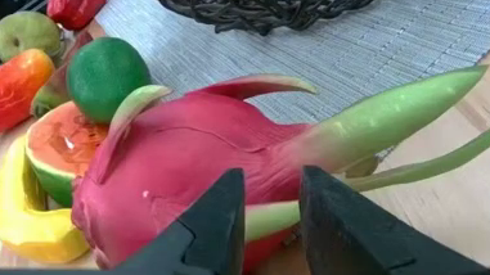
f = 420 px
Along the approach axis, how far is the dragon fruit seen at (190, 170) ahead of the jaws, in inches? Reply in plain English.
Roughly 2.0 in.
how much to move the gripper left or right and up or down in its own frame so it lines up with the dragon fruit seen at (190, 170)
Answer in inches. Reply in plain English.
Go 1.0 in to the left and 0.9 in down.
